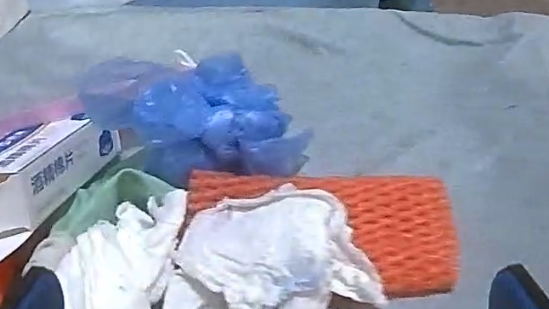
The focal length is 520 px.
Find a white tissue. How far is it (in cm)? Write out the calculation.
Location: (278, 253)
Endpoints: (164, 296), (355, 246)
Span in the image = sqrt((355 - 164)^2 + (296 - 246)^2) = 197 px
Real span ≈ 8.4 cm
Distance from the camera = focal length * real span / span in the image = 520 * 8.4 / 197 = 22.2 cm
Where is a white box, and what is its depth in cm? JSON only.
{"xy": [0, 195], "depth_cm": 21.2}
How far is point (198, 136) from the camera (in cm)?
25.7
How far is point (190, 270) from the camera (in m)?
0.21
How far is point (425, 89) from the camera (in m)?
0.35
